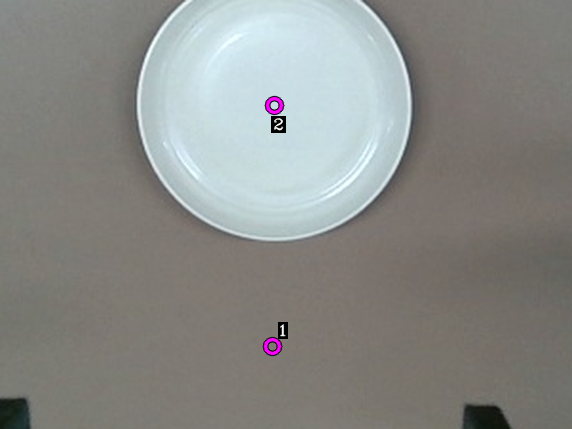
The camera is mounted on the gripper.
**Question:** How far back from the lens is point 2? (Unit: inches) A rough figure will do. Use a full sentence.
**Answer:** The image puts point 2 at a depth of 22 in.

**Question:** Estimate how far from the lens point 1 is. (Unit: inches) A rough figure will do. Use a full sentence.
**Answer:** The estimated depth of point 1 from the camera is 24 in.

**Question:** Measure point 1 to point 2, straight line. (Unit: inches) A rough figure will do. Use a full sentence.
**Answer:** Point 1 and point 2 are 8 in apart.

